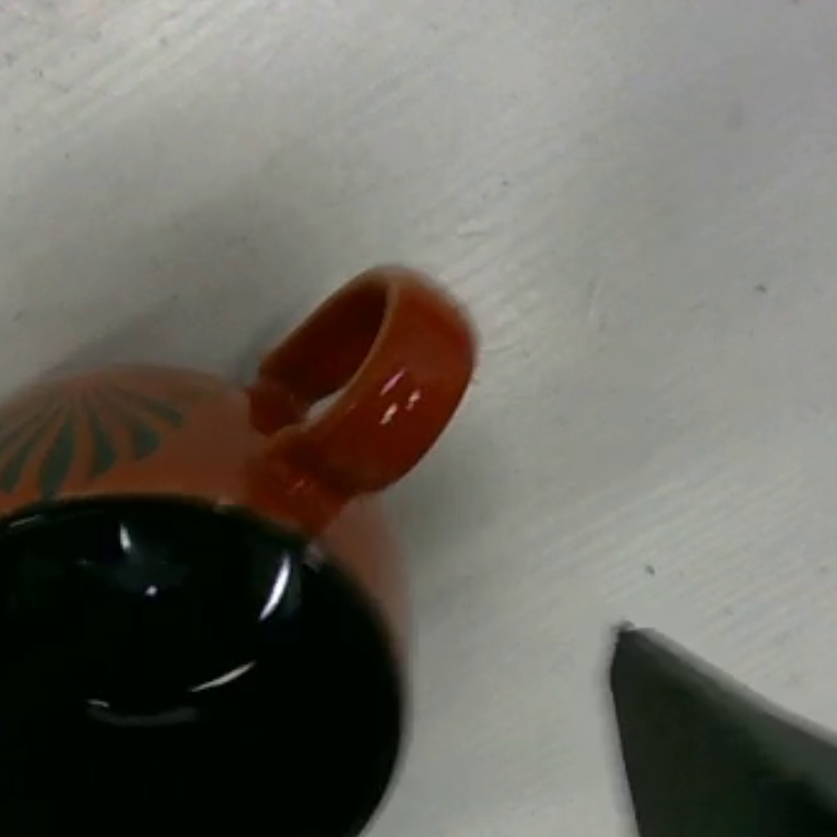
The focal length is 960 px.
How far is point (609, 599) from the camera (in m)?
0.201
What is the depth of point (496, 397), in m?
0.178
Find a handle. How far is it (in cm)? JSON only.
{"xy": [387, 350], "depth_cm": 10.8}
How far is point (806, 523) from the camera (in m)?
0.203
